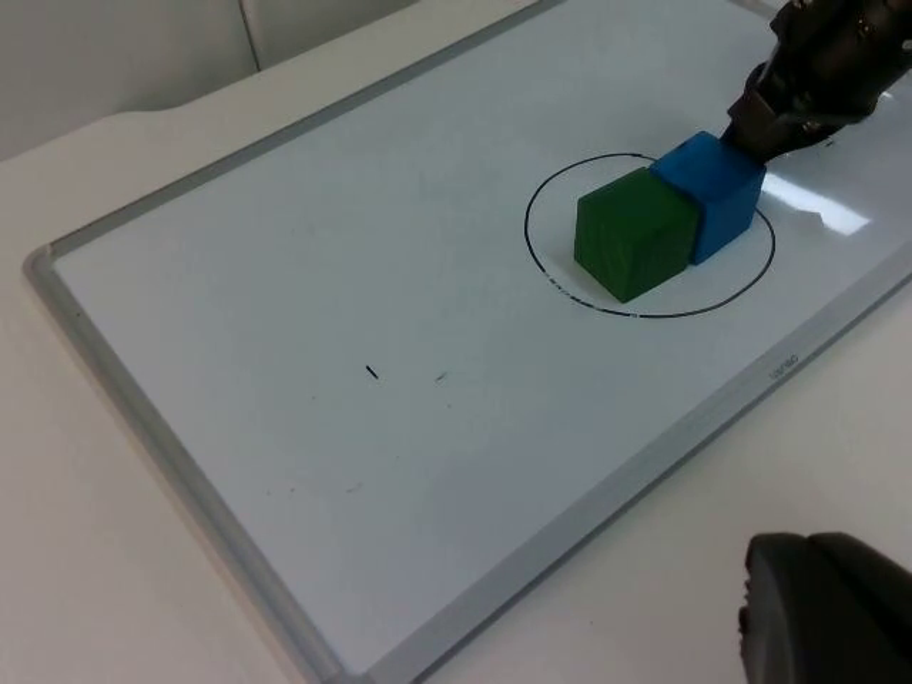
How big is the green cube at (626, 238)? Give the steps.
Physical span ≈ 7.7 cm
Opposite edges: (577, 263), (696, 203)
Apparent span = √((696 - 577)² + (263 - 203)²) = 133 px
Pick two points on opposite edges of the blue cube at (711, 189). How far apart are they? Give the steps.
Physical span ≈ 6.7 cm
Opposite edges: (681, 144), (740, 233)
Apparent span = √((740 - 681)² + (233 - 144)²) = 107 px
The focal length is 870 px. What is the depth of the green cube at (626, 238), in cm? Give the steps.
Distance = focal length × physical span / apparent span = 870 × 7.7 / 133 = 50.4 cm
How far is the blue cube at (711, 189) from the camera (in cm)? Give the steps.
Distance = focal length × physical span / apparent span = 870 × 6.7 / 107 = 54.5 cm
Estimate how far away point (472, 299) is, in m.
0.535
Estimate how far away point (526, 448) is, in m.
0.462
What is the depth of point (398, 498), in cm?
44.7
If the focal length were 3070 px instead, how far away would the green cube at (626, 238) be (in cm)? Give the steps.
Distance = focal length × physical span / apparent span = 3070 × 7.7 / 133 = 177.7 cm
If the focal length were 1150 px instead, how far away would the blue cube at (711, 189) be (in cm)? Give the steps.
Distance = focal length × physical span / apparent span = 1150 × 6.7 / 107 = 72.0 cm
